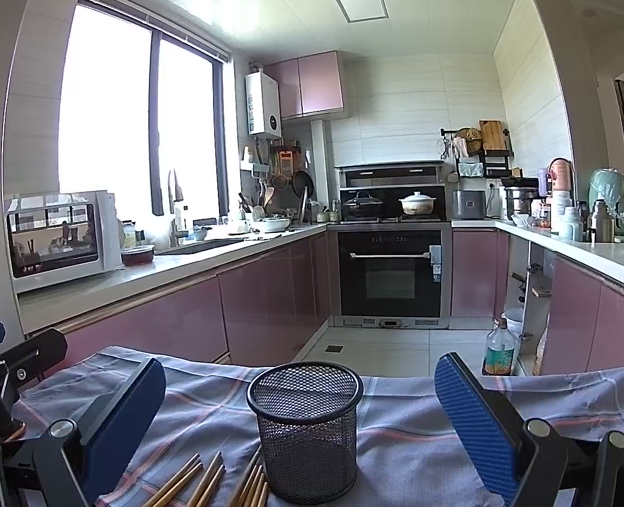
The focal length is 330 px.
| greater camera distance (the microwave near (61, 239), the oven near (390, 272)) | the oven |
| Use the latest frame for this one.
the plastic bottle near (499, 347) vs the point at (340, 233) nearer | the plastic bottle near (499, 347) |
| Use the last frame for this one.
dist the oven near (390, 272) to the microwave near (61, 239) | 7ft |
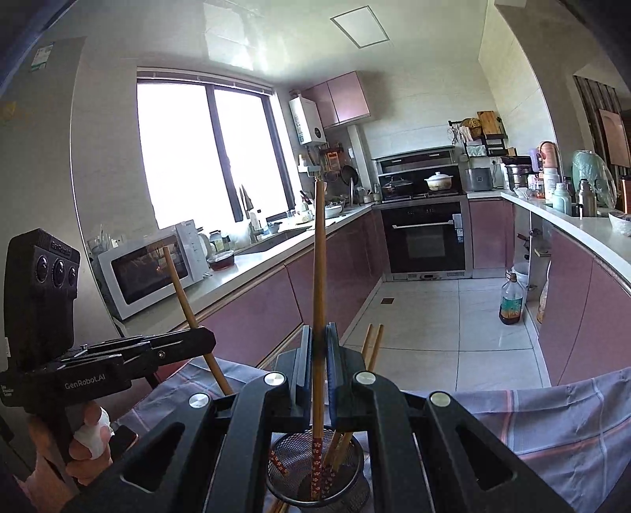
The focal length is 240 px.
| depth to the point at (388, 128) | 7ft |
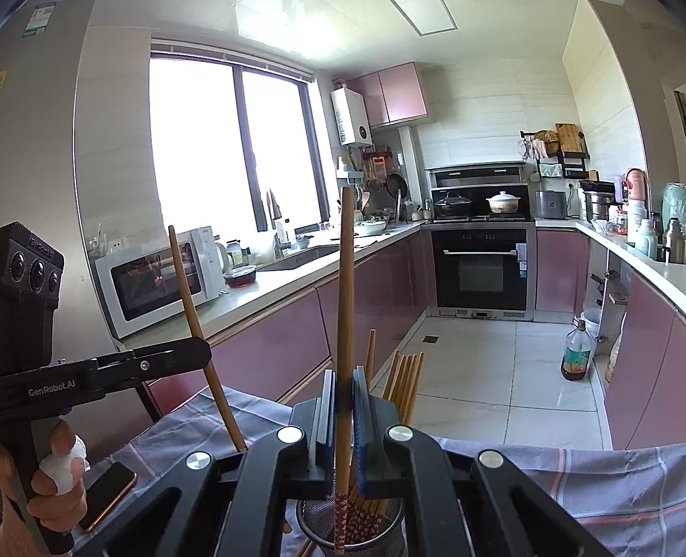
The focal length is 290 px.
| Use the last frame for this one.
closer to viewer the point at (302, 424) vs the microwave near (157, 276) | the point at (302, 424) |
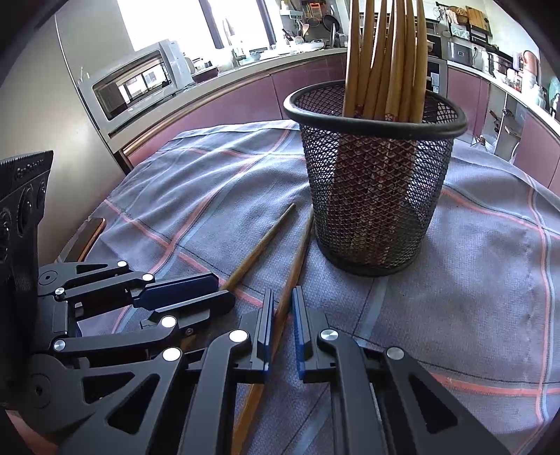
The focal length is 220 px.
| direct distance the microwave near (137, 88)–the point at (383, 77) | 3ft |
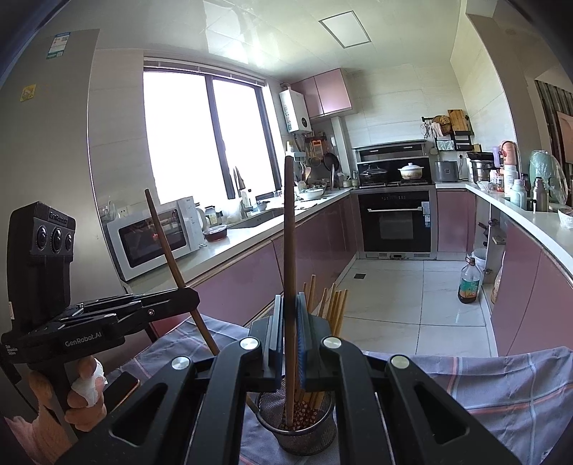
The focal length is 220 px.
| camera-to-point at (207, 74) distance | 5ft |
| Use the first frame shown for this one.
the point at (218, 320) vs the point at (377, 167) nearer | the point at (218, 320) |
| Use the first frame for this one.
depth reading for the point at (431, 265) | 7ft |
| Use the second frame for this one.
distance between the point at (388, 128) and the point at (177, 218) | 8ft |
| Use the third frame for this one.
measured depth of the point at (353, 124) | 7ft |
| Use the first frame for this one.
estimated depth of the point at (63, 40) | 3ft |
